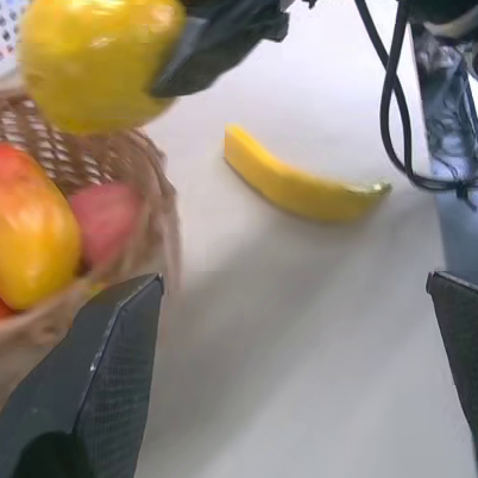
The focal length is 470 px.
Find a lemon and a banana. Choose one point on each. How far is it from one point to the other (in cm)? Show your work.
Lemon: pixel (99, 35), depth ≈ 14.5 cm
Banana: pixel (313, 197), depth ≈ 34.9 cm
Offset across the image ≈ 10.0 cm
Depth offset = 34.9 − 14.5 = 20.4 cm
Total distance = √(offset across the image² + depth offset²) = √(10.0² + 20.4²) = 22.7 cm
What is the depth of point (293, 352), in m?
0.279
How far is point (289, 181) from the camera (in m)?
0.353
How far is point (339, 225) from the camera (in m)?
0.350
